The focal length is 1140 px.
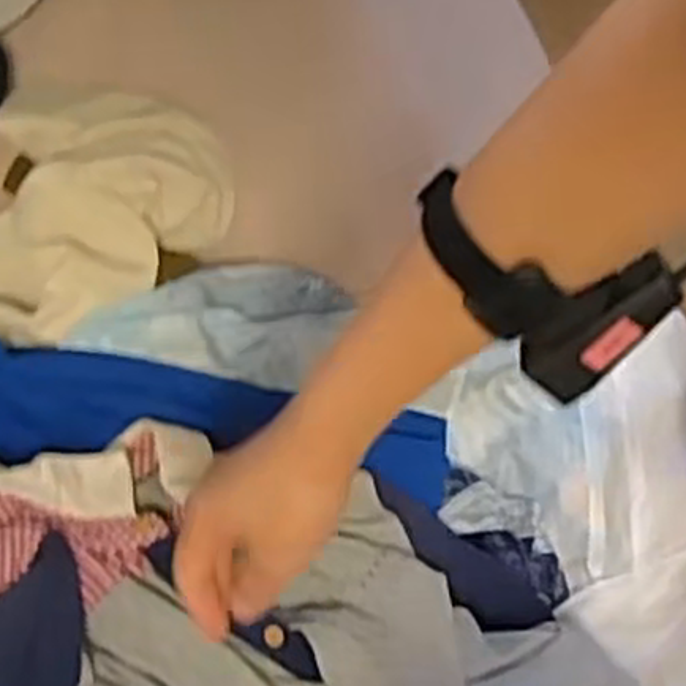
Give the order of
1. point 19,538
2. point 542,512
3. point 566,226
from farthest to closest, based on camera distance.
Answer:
point 542,512 → point 19,538 → point 566,226

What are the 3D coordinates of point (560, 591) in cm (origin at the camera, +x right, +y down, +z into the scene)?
(14.3, 16.7, 79.7)

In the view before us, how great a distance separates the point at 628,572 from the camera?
32.29 inches

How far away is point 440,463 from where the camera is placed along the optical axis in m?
0.822

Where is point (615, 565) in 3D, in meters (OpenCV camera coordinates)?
(0.185, 0.152, 0.822)

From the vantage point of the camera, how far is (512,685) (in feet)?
2.296

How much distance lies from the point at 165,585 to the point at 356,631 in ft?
0.380

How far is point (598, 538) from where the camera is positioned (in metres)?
0.824

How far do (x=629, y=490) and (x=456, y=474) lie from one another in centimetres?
12.4

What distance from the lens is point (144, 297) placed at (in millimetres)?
763

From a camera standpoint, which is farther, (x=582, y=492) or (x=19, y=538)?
(x=582, y=492)

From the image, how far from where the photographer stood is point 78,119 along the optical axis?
31.71 inches

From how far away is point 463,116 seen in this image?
793mm

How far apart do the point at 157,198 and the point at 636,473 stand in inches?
15.33

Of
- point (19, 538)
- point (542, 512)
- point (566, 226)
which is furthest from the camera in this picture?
point (542, 512)

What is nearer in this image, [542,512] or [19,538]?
[19,538]

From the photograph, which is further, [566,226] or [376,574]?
[376,574]

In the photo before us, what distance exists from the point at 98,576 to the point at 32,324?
17.2 cm

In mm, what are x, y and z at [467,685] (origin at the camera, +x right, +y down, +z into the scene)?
(70, 199, 688)

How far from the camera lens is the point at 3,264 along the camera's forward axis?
773 millimetres

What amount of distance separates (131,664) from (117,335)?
0.212 metres

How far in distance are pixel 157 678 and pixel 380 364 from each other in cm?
29.8

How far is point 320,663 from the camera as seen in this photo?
666mm
